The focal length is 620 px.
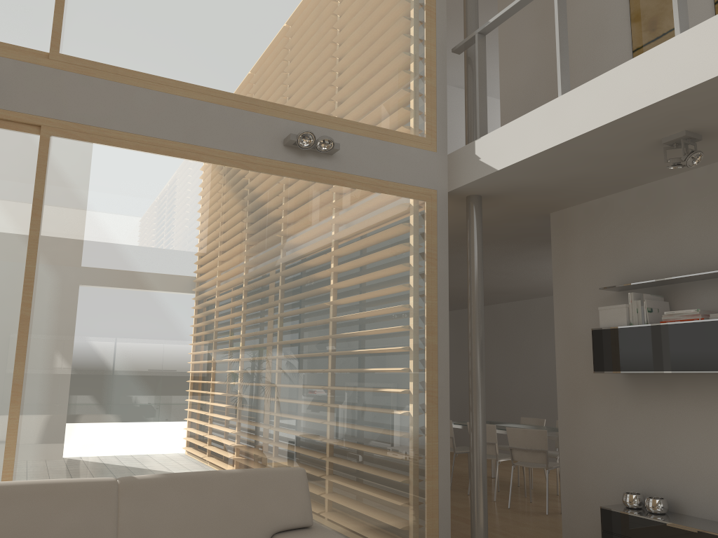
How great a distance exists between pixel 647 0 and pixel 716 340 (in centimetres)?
261

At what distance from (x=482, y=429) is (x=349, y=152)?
2.21 meters

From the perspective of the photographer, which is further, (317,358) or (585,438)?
(585,438)

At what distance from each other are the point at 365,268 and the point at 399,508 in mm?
1629

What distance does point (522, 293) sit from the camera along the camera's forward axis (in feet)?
33.1

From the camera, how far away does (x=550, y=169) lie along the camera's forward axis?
165 inches

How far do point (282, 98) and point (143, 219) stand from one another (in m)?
1.27

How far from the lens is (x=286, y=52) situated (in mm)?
4278

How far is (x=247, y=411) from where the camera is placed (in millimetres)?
3782

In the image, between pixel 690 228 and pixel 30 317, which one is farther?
pixel 690 228

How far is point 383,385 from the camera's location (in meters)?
4.25

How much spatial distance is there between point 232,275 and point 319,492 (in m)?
1.47

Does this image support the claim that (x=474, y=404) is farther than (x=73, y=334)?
Yes

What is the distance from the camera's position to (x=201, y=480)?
282 cm

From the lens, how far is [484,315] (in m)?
11.8

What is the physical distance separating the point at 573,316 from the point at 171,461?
3.20 metres

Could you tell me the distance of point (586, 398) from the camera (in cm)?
477

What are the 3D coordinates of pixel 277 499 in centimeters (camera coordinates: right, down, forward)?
(-38, 108, 292)

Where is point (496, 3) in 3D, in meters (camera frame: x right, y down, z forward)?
(1.52, -2.94, 6.88)

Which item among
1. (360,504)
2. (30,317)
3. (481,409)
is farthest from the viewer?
(481,409)

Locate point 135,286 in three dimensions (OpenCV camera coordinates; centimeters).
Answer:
(-129, 10, 359)

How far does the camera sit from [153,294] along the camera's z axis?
143 inches

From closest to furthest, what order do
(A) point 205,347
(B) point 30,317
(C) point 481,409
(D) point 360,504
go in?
1. (B) point 30,317
2. (A) point 205,347
3. (D) point 360,504
4. (C) point 481,409
